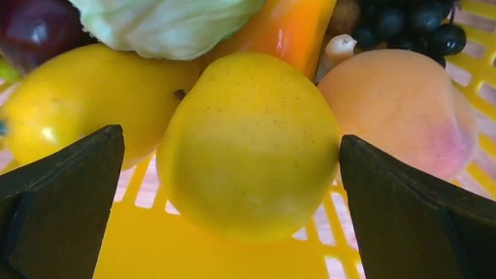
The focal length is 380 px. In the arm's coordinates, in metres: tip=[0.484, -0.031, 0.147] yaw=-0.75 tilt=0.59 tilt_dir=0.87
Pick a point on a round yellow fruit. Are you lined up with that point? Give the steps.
Round yellow fruit: pixel (248, 144)
Spot straight below the gripper: (229, 136)
Offset right in the picture ≈ 0.008 m
Offset up in the picture ≈ 0.003 m
Picture right, in the arm's axes = (cos(yaw), sin(yaw)) = (cos(-0.75), sin(-0.75)) = (0.732, -0.682)
Picture up, in the arm's axes = (-sin(yaw), cos(yaw)) = (0.682, 0.732)
Move = offset right × picture right + offset up × picture up = 0.008 × (0.732, -0.682) + 0.003 × (0.682, 0.732) = (0.008, -0.003) m
New position = tip + move = (0.484, -0.031) + (0.008, -0.003) = (0.492, -0.034) m
Length of the move = √(0.008² + (-0.003)²) = 0.009 m
Lined up (within 0.02 m)? 0.009 < 0.02, so yes
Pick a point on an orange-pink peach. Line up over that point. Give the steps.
Orange-pink peach: pixel (400, 109)
Spot straight below the gripper: (229, 136)
Offset right in the picture ≈ 0.073 m
Offset up in the picture ≈ 0.007 m
Picture right, in the arm's axes = (cos(yaw), sin(yaw)) = (cos(-0.75), sin(-0.75)) = (0.732, -0.682)
Picture up, in the arm's axes = (-sin(yaw), cos(yaw)) = (0.682, 0.732)
Move = offset right × picture right + offset up × picture up = 0.073 × (0.732, -0.682) + 0.007 × (0.682, 0.732) = (0.058, -0.045) m
New position = tip + move = (0.484, -0.031) + (0.058, -0.045) = (0.542, -0.076) m
Length of the move = √(0.058² + (-0.045)²) = 0.073 m
Lined up to begin with (within 0.02 m)? 0.073 ≥ 0.02, so no
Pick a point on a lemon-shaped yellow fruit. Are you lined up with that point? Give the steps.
Lemon-shaped yellow fruit: pixel (79, 107)
Spot straight below the gripper: (229, 136)
Offset right in the picture ≈ -0.058 m
Offset up in the picture ≈ 0.010 m
Picture right, in the arm's axes = (cos(yaw), sin(yaw)) = (cos(-0.75), sin(-0.75)) = (0.732, -0.682)
Picture up, in the arm's axes = (-sin(yaw), cos(yaw)) = (0.682, 0.732)
Move = offset right × picture right + offset up × picture up = -0.058 × (0.732, -0.682) + 0.010 × (0.682, 0.732) = (-0.036, 0.047) m
New position = tip + move = (0.484, -0.031) + (-0.036, 0.047) = (0.448, 0.016) m
Length of the move = √((-0.036)² + 0.047²) = 0.059 m
Lined up (within 0.02 m)? 0.059 ≥ 0.02, so no
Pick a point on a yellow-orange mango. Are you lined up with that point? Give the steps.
Yellow-orange mango: pixel (287, 17)
Spot straight below the gripper: (229, 136)
Offset right in the picture ≈ 0.027 m
Offset up in the picture ≈ 0.040 m
Picture right, in the arm's axes = (cos(yaw), sin(yaw)) = (cos(-0.75), sin(-0.75)) = (0.732, -0.682)
Picture up, in the arm's axes = (-sin(yaw), cos(yaw)) = (0.682, 0.732)
Move = offset right × picture right + offset up × picture up = 0.027 × (0.732, -0.682) + 0.040 × (0.682, 0.732) = (0.047, 0.011) m
New position = tip + move = (0.484, -0.031) + (0.047, 0.011) = (0.531, -0.020) m
Length of the move = √(0.047² + 0.011²) = 0.048 m
Lined up (within 0.02 m)? 0.048 ≥ 0.02, so no
